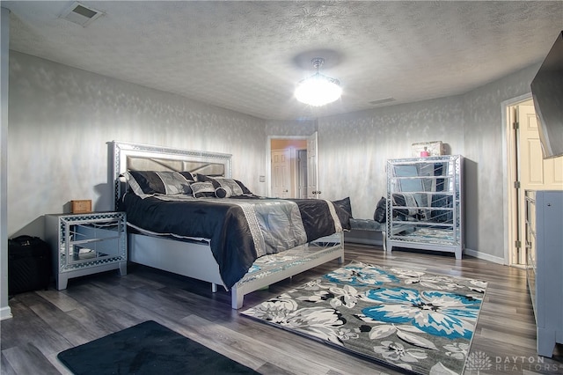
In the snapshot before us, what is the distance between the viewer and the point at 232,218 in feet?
8.34

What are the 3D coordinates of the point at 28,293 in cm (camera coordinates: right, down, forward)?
(-243, 102, 292)

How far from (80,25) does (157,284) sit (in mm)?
2574

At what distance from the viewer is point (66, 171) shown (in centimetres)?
359

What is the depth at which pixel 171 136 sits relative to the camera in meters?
4.71

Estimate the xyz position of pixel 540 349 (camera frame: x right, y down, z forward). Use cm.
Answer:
(153, 96, 179)

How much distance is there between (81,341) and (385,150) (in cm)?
512

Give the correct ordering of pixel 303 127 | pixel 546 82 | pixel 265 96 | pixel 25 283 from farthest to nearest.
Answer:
pixel 303 127 → pixel 265 96 → pixel 25 283 → pixel 546 82

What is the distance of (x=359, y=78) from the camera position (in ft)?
13.4

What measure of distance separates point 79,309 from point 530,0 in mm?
4384

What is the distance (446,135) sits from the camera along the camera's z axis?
5.00 meters

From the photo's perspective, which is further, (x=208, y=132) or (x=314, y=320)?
(x=208, y=132)

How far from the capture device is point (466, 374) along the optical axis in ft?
5.32

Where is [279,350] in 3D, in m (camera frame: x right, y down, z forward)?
(-0.01, 1.01, 1.88)

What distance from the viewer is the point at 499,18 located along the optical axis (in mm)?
2596

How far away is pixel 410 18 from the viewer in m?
2.62

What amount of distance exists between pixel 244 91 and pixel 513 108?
3.72 metres

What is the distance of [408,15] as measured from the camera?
2.57 meters

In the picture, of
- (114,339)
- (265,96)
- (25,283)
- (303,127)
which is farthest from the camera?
(303,127)

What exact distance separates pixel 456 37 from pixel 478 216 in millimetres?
2710

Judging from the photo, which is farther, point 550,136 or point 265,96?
point 265,96

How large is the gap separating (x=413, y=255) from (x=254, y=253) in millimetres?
3039

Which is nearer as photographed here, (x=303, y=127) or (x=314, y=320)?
(x=314, y=320)
